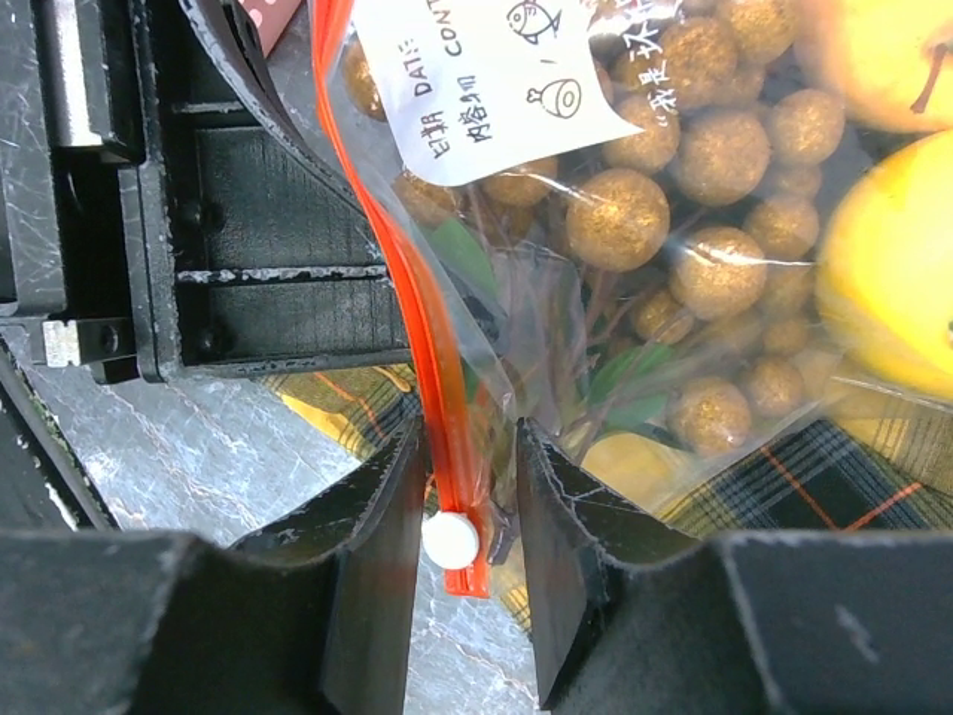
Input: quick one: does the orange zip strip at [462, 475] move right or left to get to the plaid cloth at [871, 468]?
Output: right
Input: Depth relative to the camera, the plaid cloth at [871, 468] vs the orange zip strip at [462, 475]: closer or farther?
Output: farther
